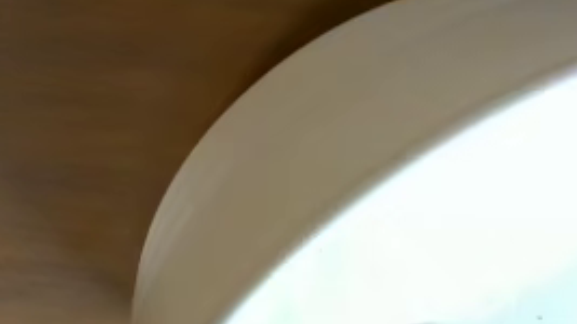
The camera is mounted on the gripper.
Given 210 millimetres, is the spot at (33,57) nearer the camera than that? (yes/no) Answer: yes
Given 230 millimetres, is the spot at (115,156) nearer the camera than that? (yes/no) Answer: yes
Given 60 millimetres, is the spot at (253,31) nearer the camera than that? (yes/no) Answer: no
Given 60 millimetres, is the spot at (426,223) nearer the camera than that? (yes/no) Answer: no
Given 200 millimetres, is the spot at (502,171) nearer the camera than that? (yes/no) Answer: yes
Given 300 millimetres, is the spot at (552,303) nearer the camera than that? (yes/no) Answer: yes
